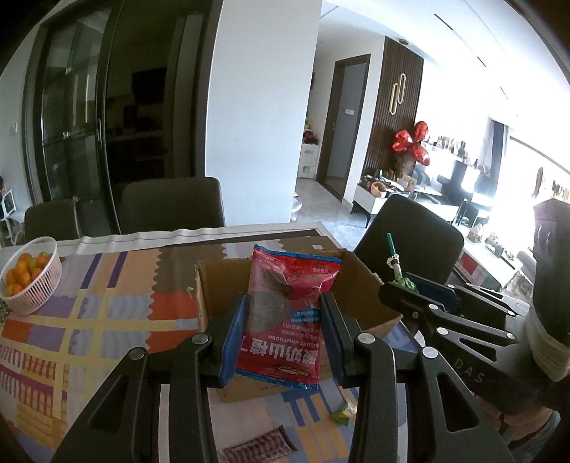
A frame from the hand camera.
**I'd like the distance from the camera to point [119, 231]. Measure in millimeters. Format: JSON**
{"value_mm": 1339}

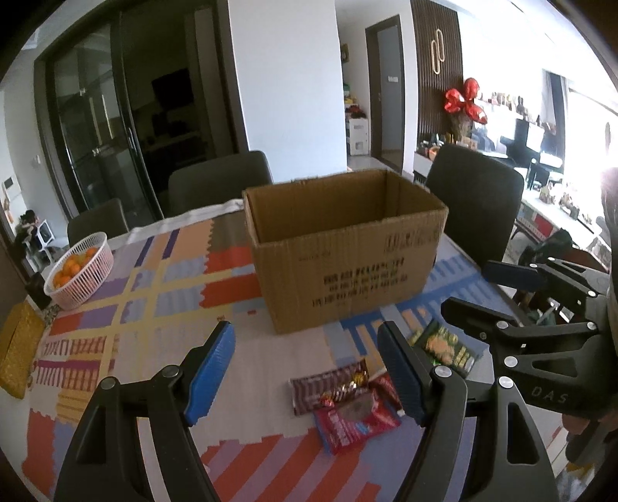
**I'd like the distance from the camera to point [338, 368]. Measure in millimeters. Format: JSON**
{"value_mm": 266}

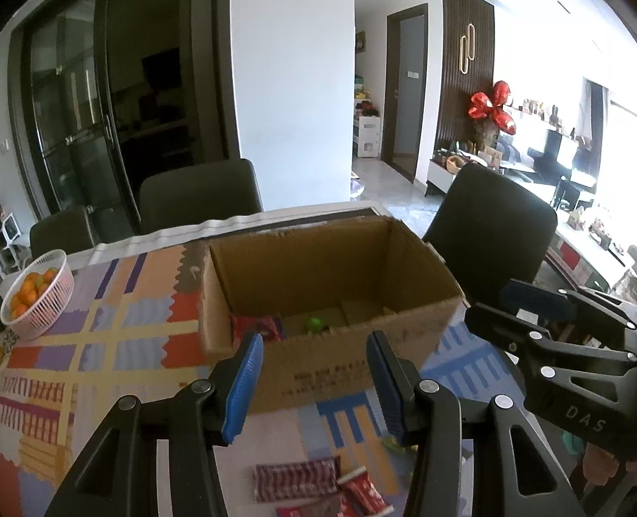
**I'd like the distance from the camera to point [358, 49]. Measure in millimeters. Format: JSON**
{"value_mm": 3093}

